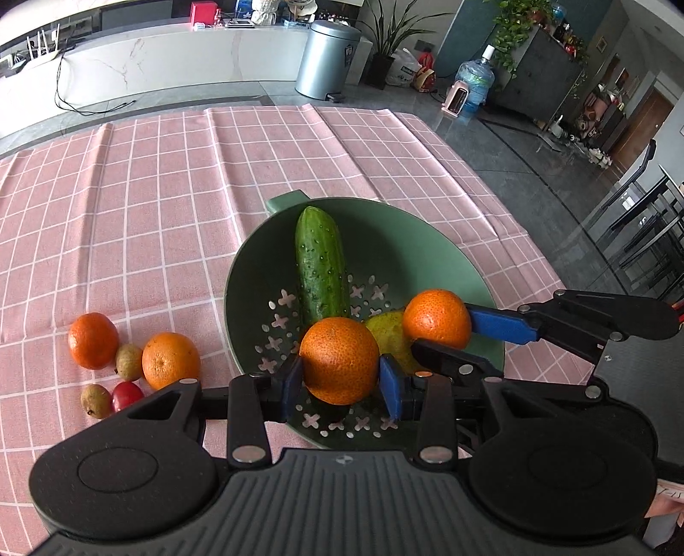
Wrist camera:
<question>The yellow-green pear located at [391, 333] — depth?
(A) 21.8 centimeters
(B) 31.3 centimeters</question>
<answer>(A)</answer>
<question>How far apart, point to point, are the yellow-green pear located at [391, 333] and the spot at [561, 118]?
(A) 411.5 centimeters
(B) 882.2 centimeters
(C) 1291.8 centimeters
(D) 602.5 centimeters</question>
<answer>(A)</answer>
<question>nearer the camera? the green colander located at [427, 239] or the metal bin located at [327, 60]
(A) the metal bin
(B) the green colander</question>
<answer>(B)</answer>
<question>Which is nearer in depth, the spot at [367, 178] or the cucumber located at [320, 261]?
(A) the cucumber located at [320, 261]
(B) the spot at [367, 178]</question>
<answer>(A)</answer>
